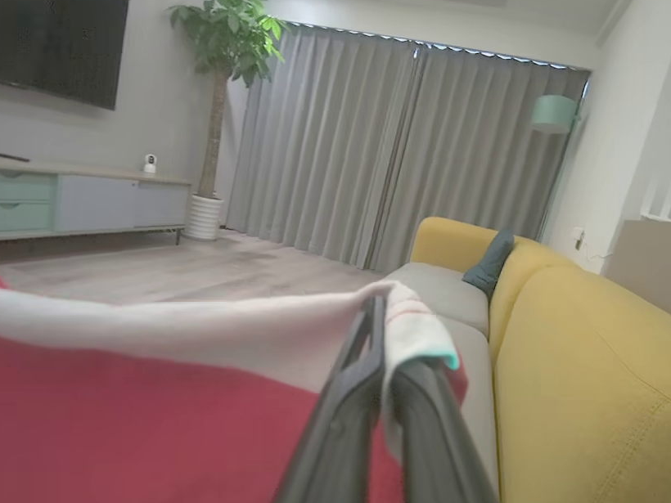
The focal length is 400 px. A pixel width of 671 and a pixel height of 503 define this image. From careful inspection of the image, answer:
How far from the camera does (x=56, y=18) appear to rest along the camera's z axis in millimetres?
2357

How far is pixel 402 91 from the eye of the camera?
3684 millimetres

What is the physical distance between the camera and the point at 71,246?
270.4 centimetres

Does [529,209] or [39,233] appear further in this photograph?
[529,209]

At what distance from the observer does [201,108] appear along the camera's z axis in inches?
142.66

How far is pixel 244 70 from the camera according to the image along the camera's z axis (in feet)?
11.021

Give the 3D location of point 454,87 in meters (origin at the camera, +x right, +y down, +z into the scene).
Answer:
(1.059, -1.456, 3.561)

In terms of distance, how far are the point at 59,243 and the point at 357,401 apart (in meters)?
3.155

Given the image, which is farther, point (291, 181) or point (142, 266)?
point (291, 181)

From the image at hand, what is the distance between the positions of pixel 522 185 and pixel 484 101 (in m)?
0.806

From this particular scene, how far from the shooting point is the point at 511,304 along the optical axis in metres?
1.516

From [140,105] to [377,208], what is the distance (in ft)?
6.636

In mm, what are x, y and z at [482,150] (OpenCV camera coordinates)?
(1305, -898, 3509)

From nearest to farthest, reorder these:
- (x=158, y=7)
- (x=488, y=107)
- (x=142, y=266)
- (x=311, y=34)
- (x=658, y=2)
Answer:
(x=658, y=2) < (x=142, y=266) < (x=158, y=7) < (x=488, y=107) < (x=311, y=34)

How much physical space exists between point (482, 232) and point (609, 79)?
1.229m

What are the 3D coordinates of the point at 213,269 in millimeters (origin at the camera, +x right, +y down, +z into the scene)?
(-815, 126, 2844)

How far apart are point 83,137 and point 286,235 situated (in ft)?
6.203

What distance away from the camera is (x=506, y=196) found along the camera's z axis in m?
3.458

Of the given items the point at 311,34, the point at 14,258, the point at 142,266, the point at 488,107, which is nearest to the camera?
the point at 14,258

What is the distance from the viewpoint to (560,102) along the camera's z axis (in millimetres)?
2752

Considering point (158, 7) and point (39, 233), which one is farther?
point (158, 7)

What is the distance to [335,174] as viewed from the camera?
397.1cm

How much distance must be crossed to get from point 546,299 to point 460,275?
5.181 ft
